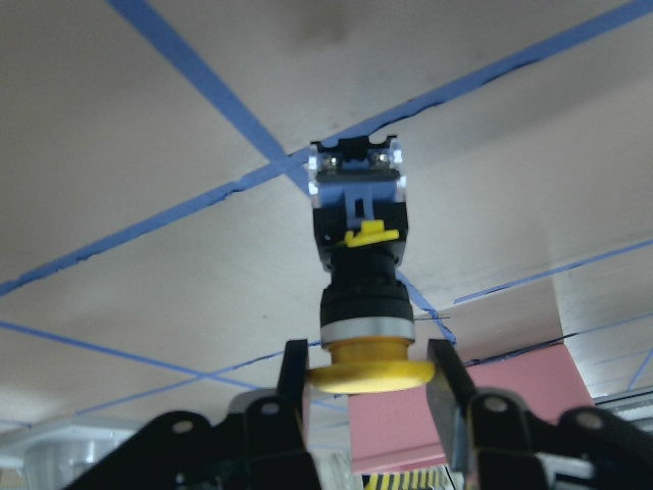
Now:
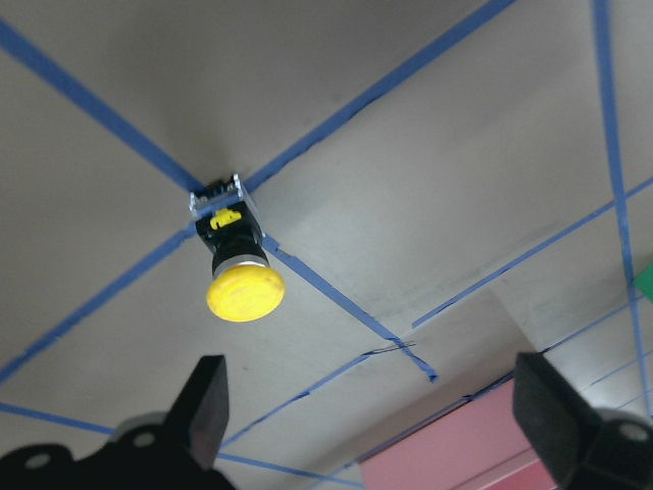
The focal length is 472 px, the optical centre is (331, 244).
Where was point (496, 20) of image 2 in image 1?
out of view
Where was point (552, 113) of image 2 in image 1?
out of view
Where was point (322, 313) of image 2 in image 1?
hidden
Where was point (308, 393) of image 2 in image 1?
hidden
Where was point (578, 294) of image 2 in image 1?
[636, 296]
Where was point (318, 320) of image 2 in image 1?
hidden
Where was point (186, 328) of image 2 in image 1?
[209, 275]
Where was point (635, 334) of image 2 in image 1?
out of view
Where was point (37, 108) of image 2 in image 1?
out of view
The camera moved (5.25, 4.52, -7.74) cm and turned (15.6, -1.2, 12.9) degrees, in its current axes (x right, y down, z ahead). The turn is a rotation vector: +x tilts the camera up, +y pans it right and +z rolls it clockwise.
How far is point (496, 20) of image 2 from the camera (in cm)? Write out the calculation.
In image 1: out of view, so can't triangulate
Estimated depth ≈ 26.6 cm
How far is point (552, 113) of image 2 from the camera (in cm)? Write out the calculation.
In image 1: out of view, so can't triangulate
Estimated depth ≈ 32.2 cm
